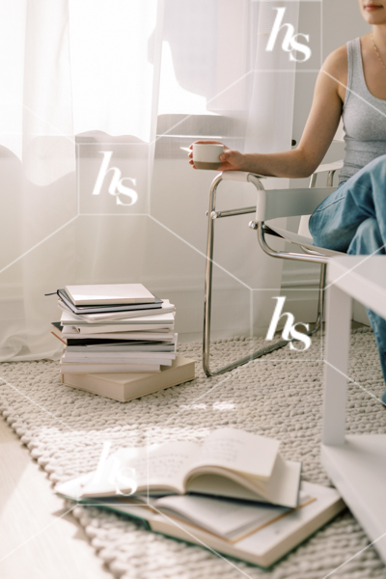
**Question:** How far off is the chrome chair frame from whoever took this picture?
**Answer:** Somewhere near 229 cm.

**Question:** how long the white notebook is?
**Answer:** around 22 cm

**Question:** Check the length of the chrome tubular leg at pixel (208, 279).
**Answer:** Probably 53 cm.

**Question:** Camera-to-chrome tubular leg at pixel (208, 279) range?
**Answer:** Maybe 247 cm.

